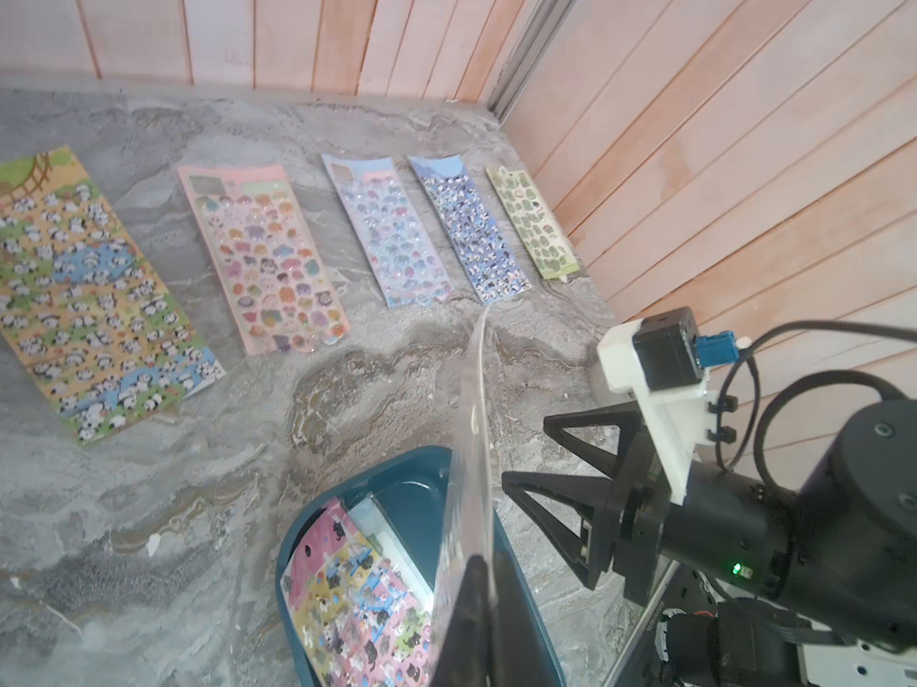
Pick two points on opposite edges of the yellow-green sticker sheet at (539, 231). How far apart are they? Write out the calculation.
True size ≈ 19.2 cm
Endpoints: (504, 167), (564, 275)
Apparent size = √((564 - 504)² + (275 - 167)²) = 124 px
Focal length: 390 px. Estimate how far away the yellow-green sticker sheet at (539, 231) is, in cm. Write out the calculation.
Distance = focal length · true size / apparent size = 390 · 19.2 / 124 = 60.4 cm
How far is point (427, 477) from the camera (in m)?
0.366
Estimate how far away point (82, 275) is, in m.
0.293
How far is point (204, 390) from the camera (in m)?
0.308
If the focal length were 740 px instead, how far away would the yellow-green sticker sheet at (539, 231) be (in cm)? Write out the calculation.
Distance = focal length · true size / apparent size = 740 · 19.2 / 124 = 114.6 cm
